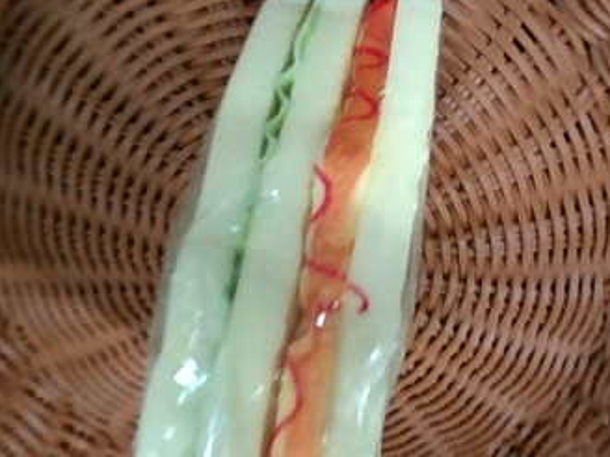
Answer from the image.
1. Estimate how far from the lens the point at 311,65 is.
Approximately 178 mm.
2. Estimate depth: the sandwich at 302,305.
Looks like 150 mm.
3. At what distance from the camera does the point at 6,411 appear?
I'd say 268 mm.
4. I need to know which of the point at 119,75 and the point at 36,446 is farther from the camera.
I'd go with the point at 36,446.
